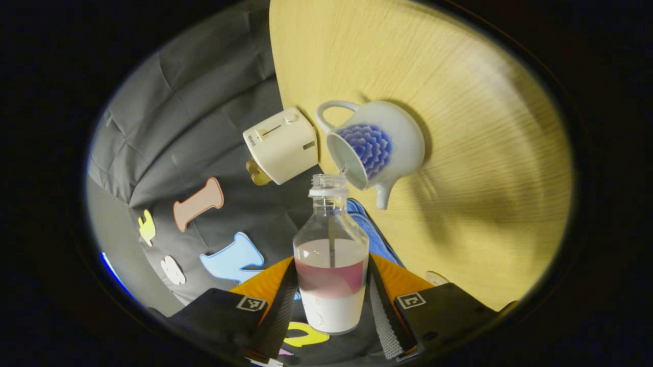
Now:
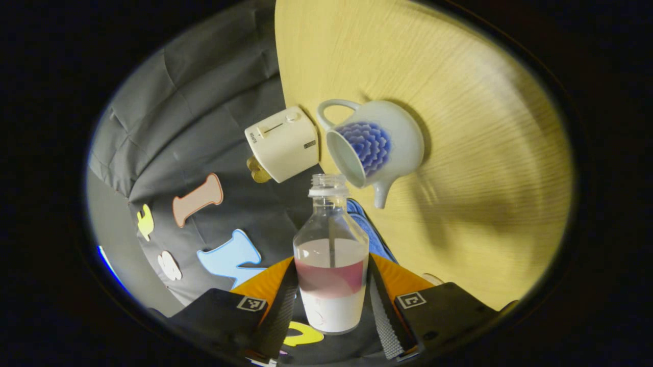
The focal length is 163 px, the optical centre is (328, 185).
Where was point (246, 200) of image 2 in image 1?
[246, 202]
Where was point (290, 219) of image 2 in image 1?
[291, 221]
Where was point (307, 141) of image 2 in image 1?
[306, 143]
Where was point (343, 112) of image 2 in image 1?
[343, 114]
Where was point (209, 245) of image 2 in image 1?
[211, 248]
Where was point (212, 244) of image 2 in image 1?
[215, 248]
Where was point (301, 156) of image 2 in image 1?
[300, 157]
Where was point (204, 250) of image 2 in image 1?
[206, 253]
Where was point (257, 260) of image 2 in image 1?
[260, 262]
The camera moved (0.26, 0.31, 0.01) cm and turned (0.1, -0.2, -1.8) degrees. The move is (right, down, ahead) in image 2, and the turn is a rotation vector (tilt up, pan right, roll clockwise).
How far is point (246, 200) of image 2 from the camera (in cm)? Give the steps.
Same point in image 1: (246, 202)
Lens distortion: too large to triangulate
Estimated depth ≈ 54.1 cm
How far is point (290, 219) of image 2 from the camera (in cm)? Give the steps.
Same point in image 1: (291, 221)
Lens distortion: too large to triangulate
Estimated depth ≈ 54.1 cm
